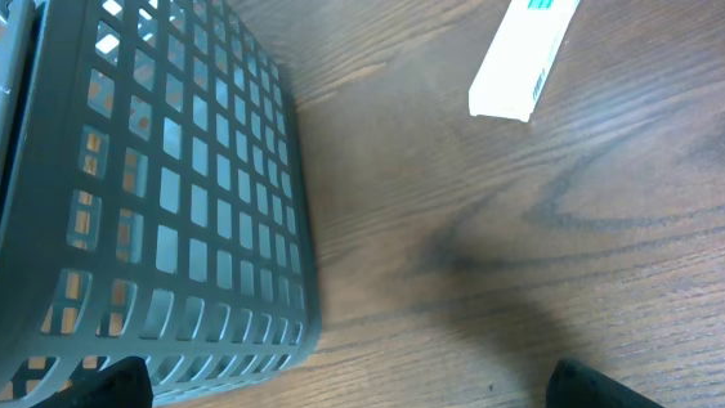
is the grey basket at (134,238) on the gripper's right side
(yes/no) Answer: No
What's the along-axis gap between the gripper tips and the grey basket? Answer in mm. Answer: 102 millimeters
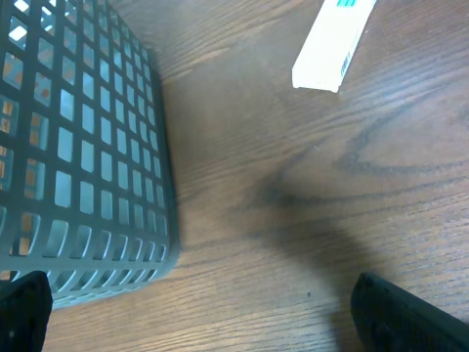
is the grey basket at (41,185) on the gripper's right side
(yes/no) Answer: No
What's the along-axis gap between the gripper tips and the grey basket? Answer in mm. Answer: 101 millimeters
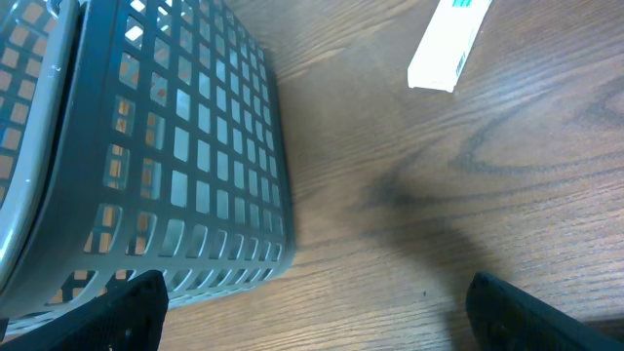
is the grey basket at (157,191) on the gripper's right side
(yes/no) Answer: No
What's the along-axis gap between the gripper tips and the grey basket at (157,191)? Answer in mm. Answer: 98 millimeters
